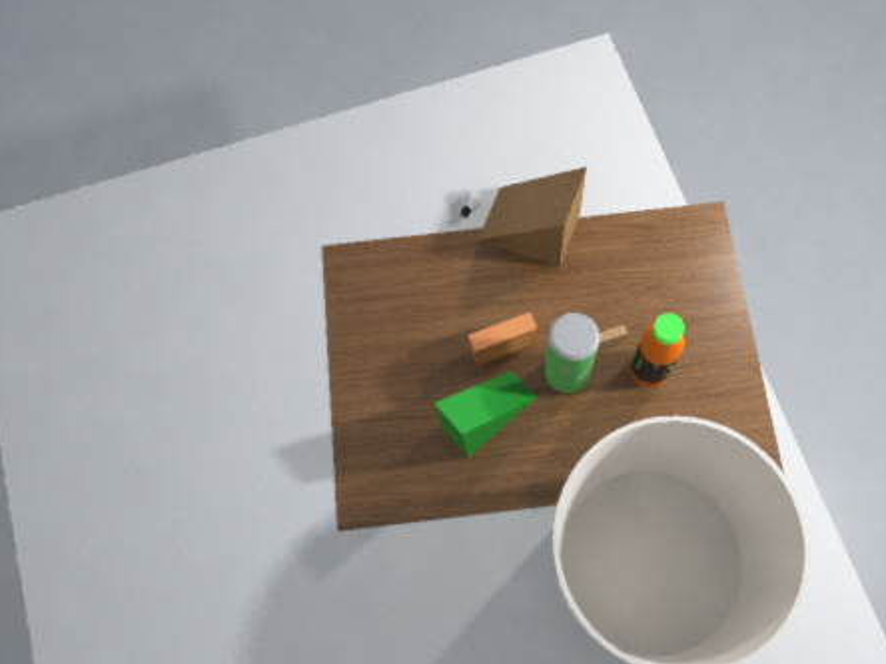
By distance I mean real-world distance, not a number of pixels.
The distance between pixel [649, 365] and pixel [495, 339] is 18 cm.
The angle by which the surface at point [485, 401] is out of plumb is 42 degrees.
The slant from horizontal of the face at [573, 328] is 1 degree.
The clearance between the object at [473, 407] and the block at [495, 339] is 2 cm.
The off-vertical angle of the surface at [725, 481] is 4 degrees.
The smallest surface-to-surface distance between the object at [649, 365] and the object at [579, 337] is 5 cm.
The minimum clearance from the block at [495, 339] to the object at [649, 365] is 12 cm.
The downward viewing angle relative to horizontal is 70 degrees.
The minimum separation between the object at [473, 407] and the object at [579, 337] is 2 cm.
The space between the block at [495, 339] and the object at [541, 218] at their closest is 9 cm.
